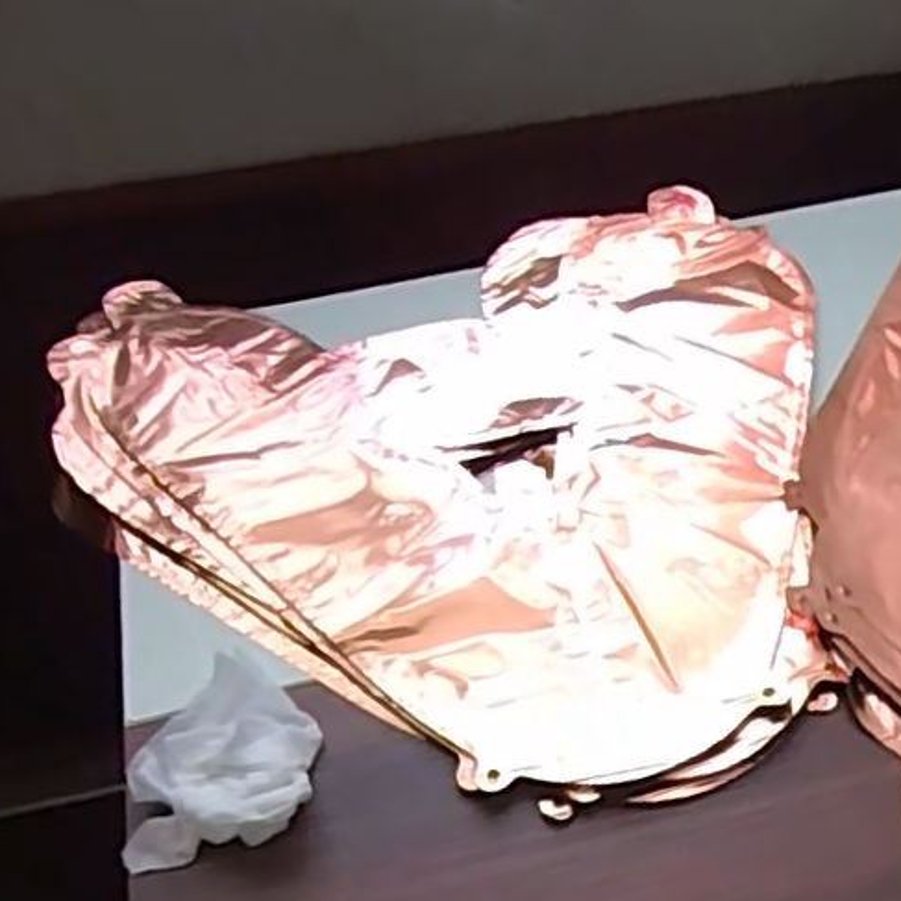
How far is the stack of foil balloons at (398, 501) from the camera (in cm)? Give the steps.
Edges: (54, 439), (804, 439)
True size ≈ 36.6 cm
Size in pixels = 804 - 54 = 750 px
Focal length ≈ 1090 px
Distance = focal length × true size / size in pixels = 1090 × 36.6 / 750 = 53.2 cm
